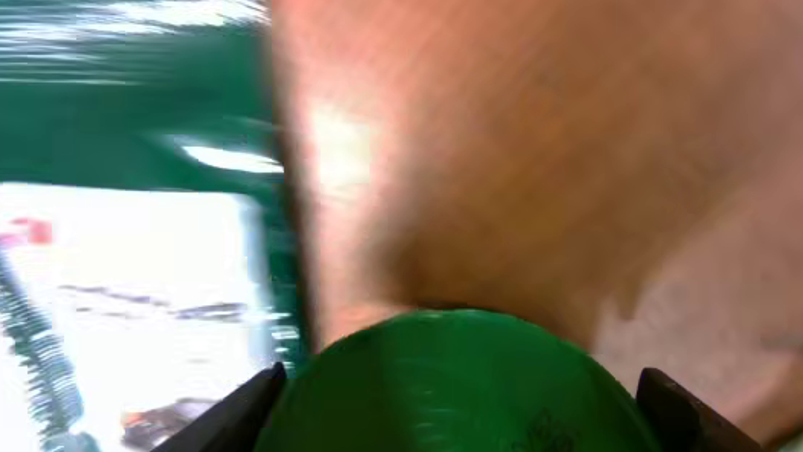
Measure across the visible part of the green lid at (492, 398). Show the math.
Physical size ≈ 5.7 cm
Edge pixels: (281, 398), (631, 398)
Size in the image = 631 - 281 = 350 px
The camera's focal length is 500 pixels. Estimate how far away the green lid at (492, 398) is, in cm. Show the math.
Depth = focal length · physical size / size in the image = 500 · 5.7 / 350 = 8.1 cm
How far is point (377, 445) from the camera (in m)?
0.074
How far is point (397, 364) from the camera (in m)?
0.082
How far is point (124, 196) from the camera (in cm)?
10.6
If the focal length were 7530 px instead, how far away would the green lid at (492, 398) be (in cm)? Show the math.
Depth = focal length · physical size / size in the image = 7530 · 5.7 / 350 = 122.6 cm
